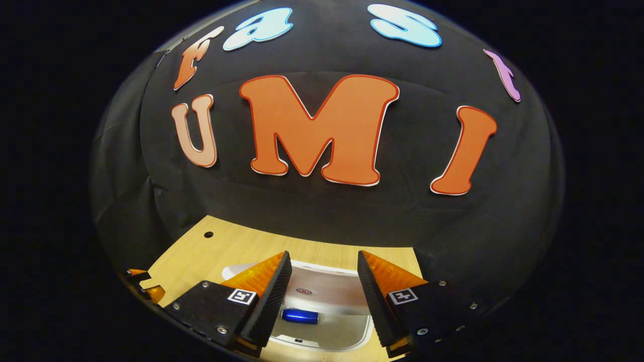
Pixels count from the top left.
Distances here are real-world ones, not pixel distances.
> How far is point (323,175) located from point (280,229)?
Estimated: 0.338 metres.
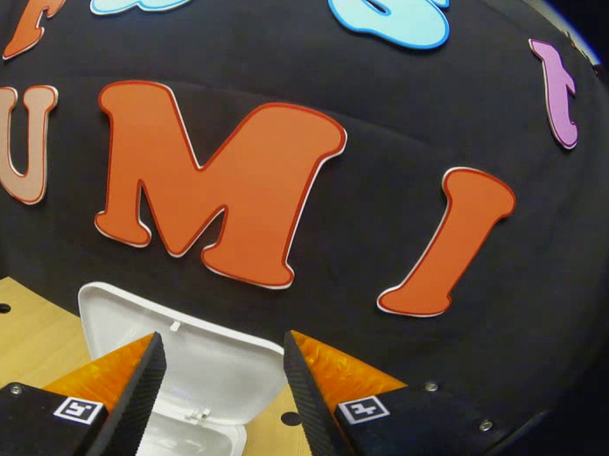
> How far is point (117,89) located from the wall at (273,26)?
Estimated: 0.240 metres.
